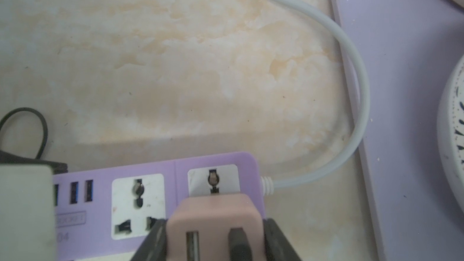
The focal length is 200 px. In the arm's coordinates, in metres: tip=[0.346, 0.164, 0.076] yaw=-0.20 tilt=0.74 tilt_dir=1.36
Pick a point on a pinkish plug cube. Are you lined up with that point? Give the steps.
Pinkish plug cube: at (214, 223)
Going straight down, the gripper lands at: (216, 215)
Gap right in the picture ≈ -0.001 m
Gap up in the picture ≈ 0.001 m
Picture right, in the arm's axes = (cos(yaw), sin(yaw)) = (cos(-0.20), sin(-0.20)) = (0.980, -0.199)
Picture up, in the arm's axes = (-sin(yaw), cos(yaw)) = (0.199, 0.980)
Move = gap right × picture right + gap up × picture up = -0.001 × (0.980, -0.199) + 0.001 × (0.199, 0.980) = (-0.001, 0.001) m
Goal = tip + move = (0.346, 0.164) + (-0.001, 0.001) = (0.345, 0.165) m
Length of the move = √((-0.001)² + 0.001²) = 0.001 m
Lined up (within 0.02 m)? 0.001 < 0.02, so yes
